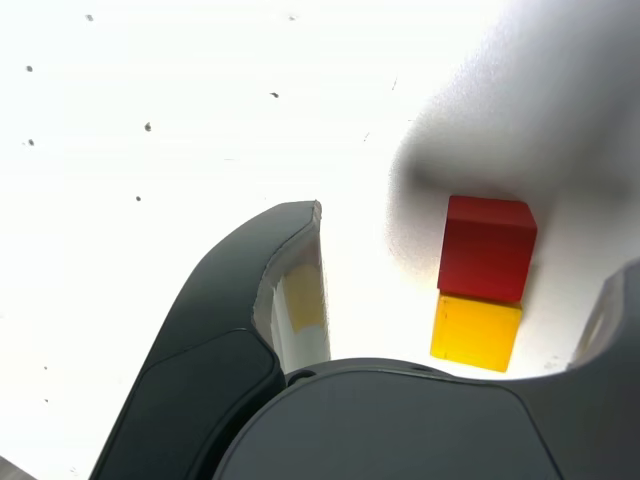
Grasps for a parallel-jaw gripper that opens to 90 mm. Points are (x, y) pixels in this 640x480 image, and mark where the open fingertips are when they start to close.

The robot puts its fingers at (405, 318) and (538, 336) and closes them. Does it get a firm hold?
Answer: Yes

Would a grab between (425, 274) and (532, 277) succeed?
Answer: Yes

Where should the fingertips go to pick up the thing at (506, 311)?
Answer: [[422, 265], [539, 280]]

